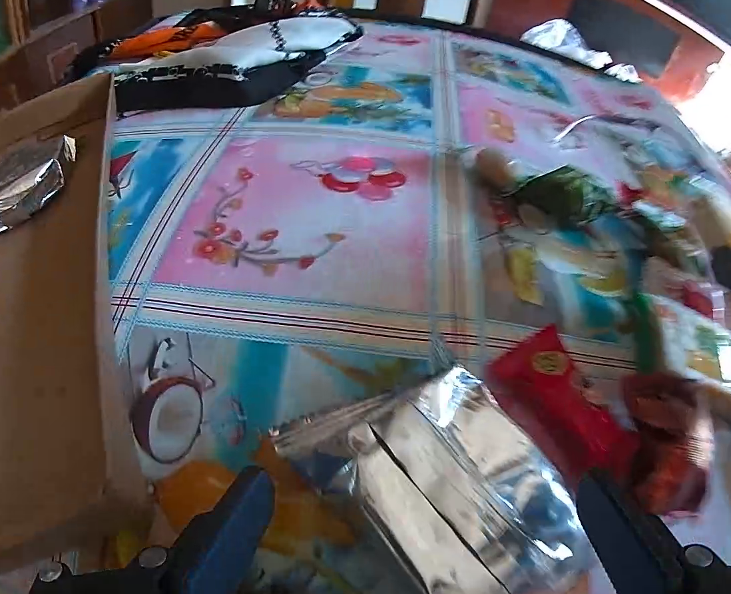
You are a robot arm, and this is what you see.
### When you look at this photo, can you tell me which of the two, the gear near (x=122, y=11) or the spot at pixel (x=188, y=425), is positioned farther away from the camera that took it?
Not in view.

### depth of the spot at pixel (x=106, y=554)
4.0 inches.

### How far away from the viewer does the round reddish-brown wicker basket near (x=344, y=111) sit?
Round reddish-brown wicker basket not visible.

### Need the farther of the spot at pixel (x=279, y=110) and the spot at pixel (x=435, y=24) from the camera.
The spot at pixel (x=435, y=24).

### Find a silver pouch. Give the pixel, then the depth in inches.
(x=429, y=494), 4.0 inches

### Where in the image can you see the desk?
(x=309, y=241)

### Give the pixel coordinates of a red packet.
(x=562, y=401)

